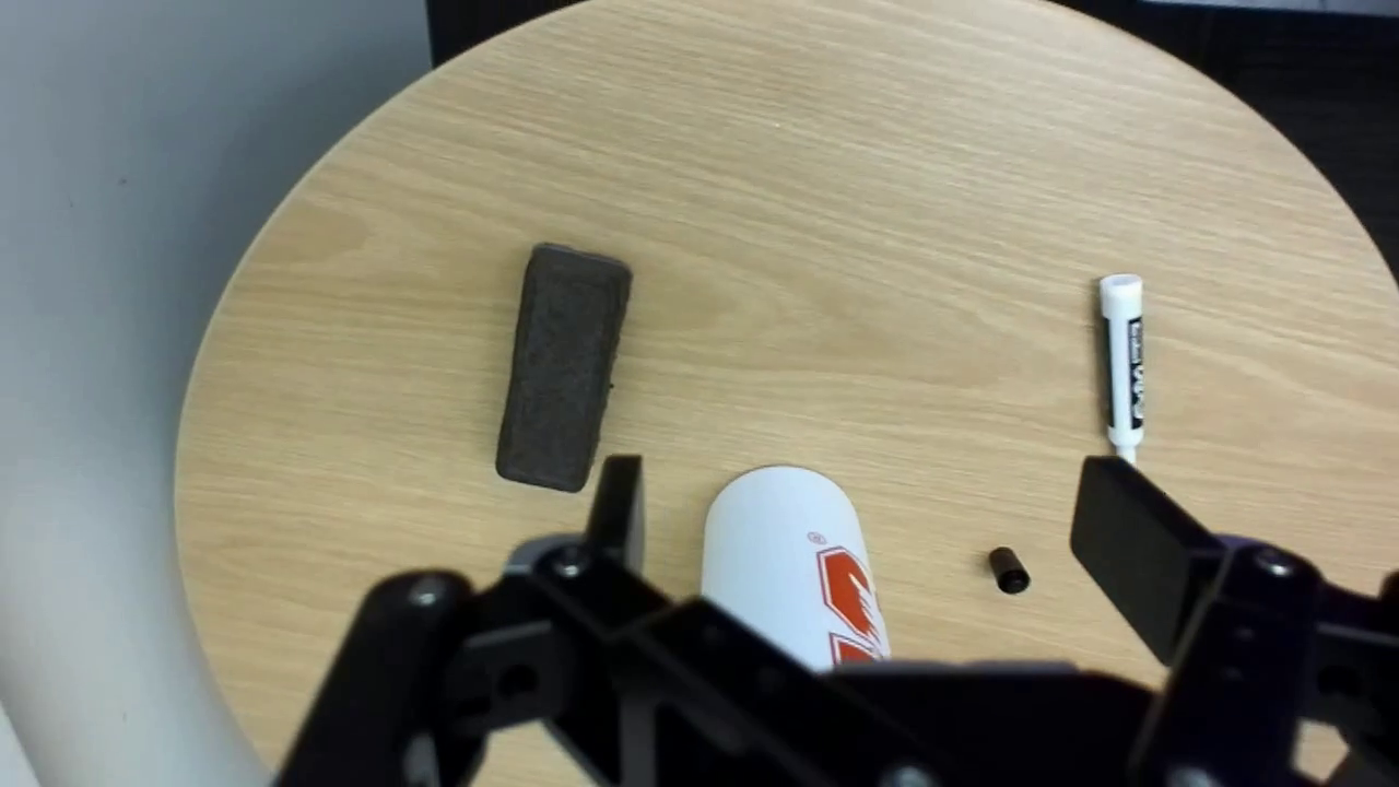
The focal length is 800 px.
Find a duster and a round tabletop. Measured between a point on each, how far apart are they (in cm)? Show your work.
Duster: at (563, 366), depth ~ 40.5 cm
Round tabletop: at (853, 164), depth ~ 38.7 cm
Gap in the image plane ~ 17.3 cm
Depth gap = 40.5 - 38.7 = 1.8 cm
Distance = sqrt(gap in the image plane**2 + depth gap**2) = sqrt(17.3**2 + 1.8**2) = 17.4 cm
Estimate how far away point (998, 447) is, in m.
0.447
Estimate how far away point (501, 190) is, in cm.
39.8
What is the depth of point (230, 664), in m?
0.535
